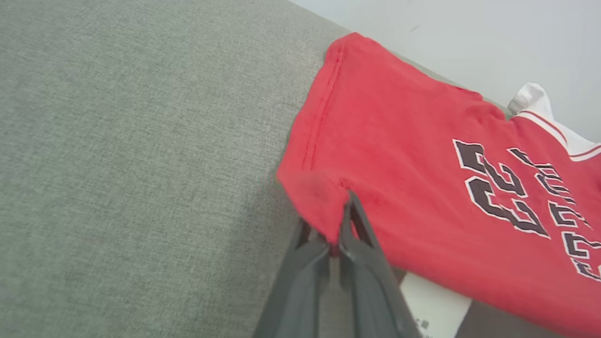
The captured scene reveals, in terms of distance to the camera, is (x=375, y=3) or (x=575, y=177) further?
(x=375, y=3)

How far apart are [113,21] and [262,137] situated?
13.2 cm

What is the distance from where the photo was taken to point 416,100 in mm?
299

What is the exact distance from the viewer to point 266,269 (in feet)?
0.497

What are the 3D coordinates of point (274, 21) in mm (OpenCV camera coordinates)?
(-24, -144, 318)

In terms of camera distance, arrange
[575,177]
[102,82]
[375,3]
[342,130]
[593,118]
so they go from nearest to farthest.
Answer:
1. [102,82]
2. [342,130]
3. [575,177]
4. [375,3]
5. [593,118]

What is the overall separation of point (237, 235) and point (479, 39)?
2.129 ft

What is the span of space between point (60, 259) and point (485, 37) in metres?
0.716

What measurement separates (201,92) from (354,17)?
1.570 ft

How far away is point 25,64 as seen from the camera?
0.175 m

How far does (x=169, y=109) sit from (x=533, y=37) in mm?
699

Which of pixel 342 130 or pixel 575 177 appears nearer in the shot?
pixel 342 130

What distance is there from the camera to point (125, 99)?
0.182 meters

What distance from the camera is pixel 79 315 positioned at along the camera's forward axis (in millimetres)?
119

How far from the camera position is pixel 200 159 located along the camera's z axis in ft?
0.572

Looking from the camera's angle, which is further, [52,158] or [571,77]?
[571,77]

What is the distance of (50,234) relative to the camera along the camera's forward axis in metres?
0.130

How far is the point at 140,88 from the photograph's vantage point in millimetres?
191

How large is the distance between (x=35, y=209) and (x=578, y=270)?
34.3 cm

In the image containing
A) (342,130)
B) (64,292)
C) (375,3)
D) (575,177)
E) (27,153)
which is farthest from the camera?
(375,3)

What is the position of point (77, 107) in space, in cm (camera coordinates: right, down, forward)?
(-11.4, -3.2, 16.9)

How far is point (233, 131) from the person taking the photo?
0.638ft

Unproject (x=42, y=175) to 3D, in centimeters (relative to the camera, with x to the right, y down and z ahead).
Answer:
(-11.2, 0.3, 14.2)
